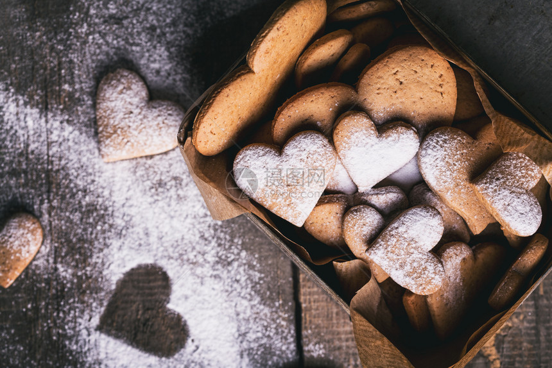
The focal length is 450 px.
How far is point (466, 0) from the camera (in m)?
0.311
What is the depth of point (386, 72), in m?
0.269
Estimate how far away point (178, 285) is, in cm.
34.4
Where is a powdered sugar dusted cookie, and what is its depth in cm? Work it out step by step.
Location: (457, 172)
Opposite edges: (441, 128), (479, 232)
Apparent size = √((479 - 441)² + (232 - 128)²) = 111 px
True size ≈ 6.6 cm
Depth = focal length · true size / apparent size = 450 · 6.6 / 111 = 26.8 cm
